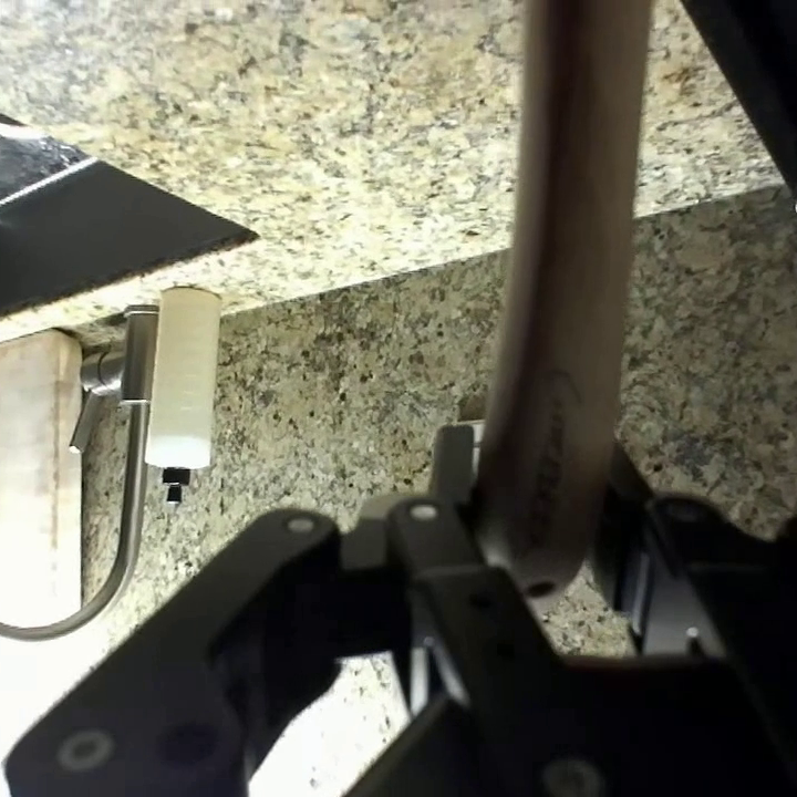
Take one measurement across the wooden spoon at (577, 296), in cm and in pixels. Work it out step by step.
Actual size ≈ 2.0 cm
Opposite edges: (508, 290), (627, 302)
Apparent size = sqrt((627 - 508)^2 + (302 - 290)^2) = 120 px
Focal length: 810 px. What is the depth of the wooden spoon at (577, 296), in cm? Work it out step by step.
Depth = focal length * actual size / apparent size = 810 * 2.0 / 120 = 13.5 cm
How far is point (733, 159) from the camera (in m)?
0.539
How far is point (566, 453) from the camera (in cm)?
13.9
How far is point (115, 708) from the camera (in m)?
0.086
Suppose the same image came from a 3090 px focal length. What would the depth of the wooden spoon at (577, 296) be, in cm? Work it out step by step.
Depth = focal length * actual size / apparent size = 3090 * 2.0 / 120 = 51.5 cm
